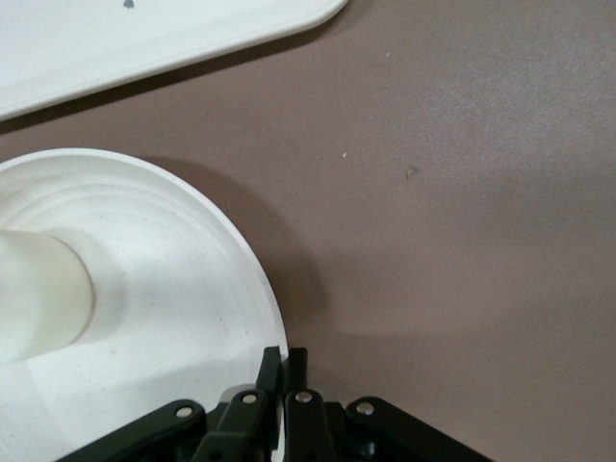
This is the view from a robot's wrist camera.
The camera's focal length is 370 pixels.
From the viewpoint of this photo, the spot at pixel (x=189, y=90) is 0.17 m away.
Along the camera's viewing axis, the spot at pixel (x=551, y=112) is 0.15 m out.
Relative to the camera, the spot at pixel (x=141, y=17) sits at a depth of 0.17 m.
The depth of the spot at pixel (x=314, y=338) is 0.17 m.
